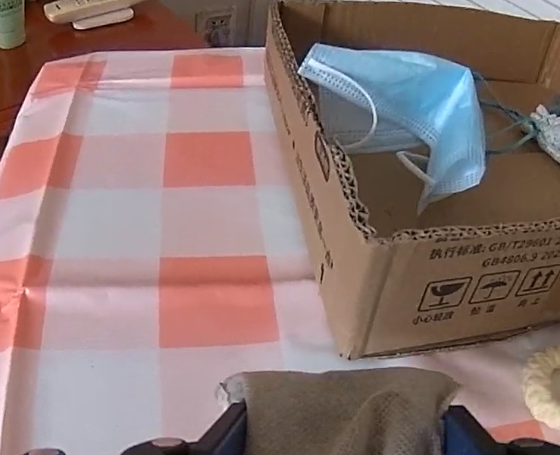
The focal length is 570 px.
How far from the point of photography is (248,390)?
0.14m

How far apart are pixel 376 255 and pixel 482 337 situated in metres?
0.10

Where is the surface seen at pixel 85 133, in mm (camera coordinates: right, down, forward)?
(-132, -65, 362)

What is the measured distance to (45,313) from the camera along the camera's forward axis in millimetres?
252

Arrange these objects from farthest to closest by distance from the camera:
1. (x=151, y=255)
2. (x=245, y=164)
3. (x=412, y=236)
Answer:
(x=245, y=164) > (x=151, y=255) > (x=412, y=236)

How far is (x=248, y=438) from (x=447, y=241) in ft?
0.35

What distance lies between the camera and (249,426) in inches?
5.20

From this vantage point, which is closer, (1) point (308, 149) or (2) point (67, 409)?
(2) point (67, 409)

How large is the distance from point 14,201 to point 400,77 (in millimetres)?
233

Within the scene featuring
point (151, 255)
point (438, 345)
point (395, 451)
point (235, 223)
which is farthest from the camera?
point (235, 223)

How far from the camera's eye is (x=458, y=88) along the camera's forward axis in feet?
0.96

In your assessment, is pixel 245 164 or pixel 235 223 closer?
pixel 235 223

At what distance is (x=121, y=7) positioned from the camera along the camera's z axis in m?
0.64

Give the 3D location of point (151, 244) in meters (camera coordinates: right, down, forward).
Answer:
(-0.068, 0.008, 0.293)

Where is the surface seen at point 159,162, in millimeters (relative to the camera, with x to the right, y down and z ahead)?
(-75, -41, 344)

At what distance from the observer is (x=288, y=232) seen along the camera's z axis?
30.8 centimetres

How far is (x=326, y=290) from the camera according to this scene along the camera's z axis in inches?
10.27

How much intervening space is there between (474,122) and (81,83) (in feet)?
0.95

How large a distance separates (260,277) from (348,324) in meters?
0.07

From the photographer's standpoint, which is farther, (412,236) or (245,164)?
(245,164)

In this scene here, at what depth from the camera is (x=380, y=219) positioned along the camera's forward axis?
304mm

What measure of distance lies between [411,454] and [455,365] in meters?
0.14

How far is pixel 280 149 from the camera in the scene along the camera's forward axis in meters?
0.36
